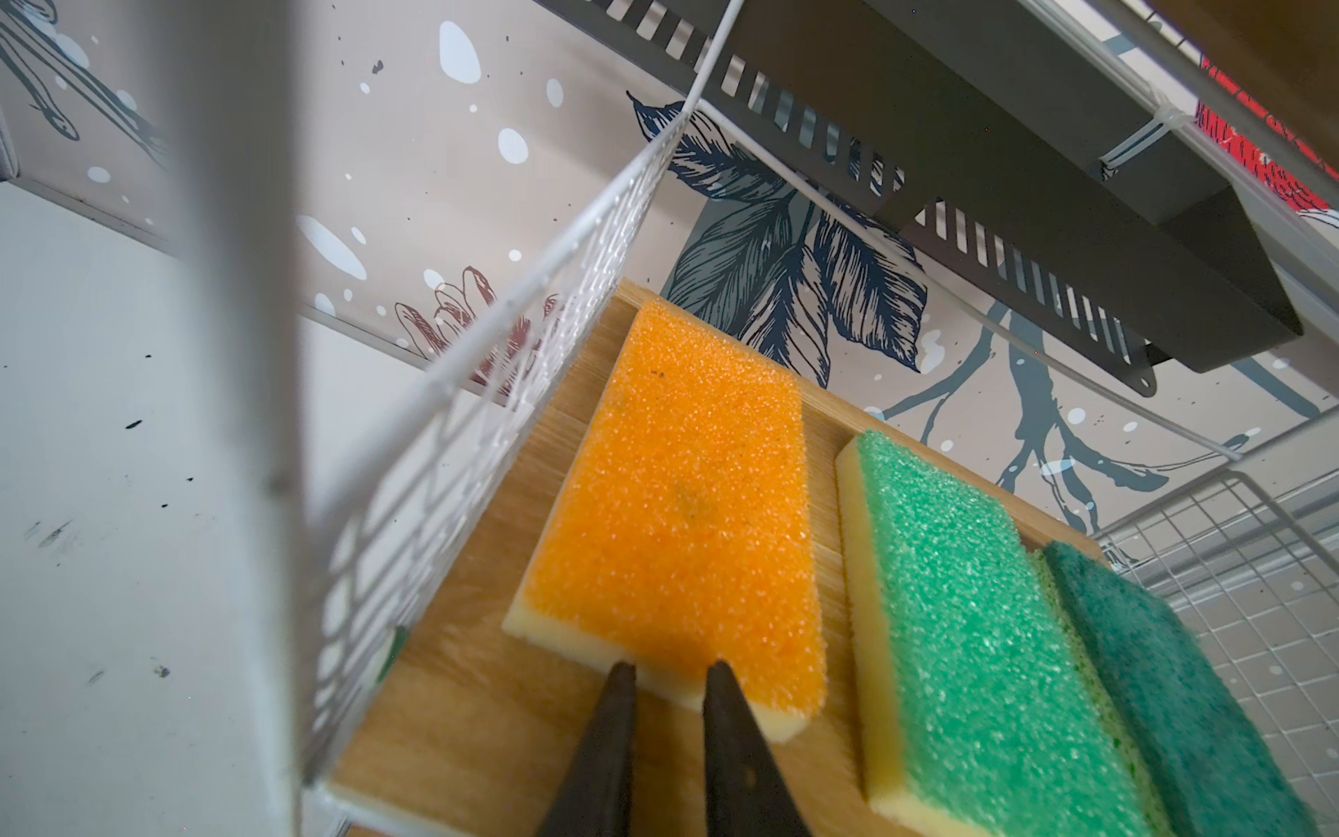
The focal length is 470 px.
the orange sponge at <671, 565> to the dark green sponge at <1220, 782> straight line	0.178 m
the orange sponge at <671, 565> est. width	0.066 m
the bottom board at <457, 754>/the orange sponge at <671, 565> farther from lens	The orange sponge
